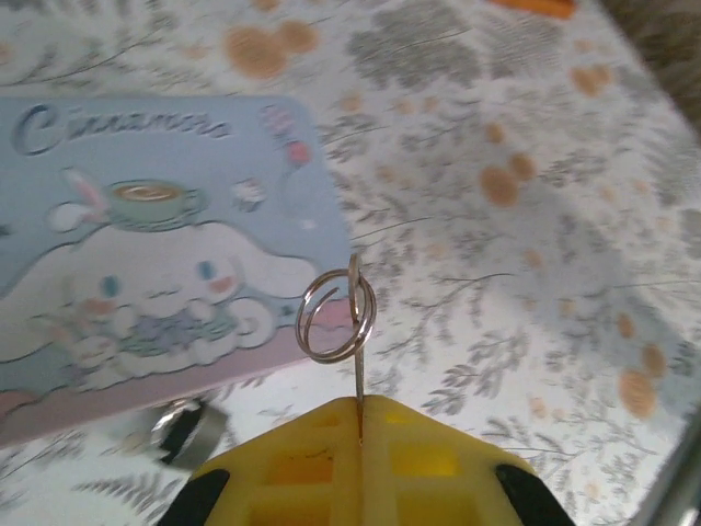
Find the depth of the spot at pixel column 255, row 223. In inches, please.
7.3in
The spot at pixel column 0, row 368 is how far from the camera? In inches, please.
5.4in
Depth reading at the spot at pixel column 228, row 16? In inches, please.
12.3in
What distance is the spot at pixel column 391, row 413 from the camera at? In inches, please.
3.3in
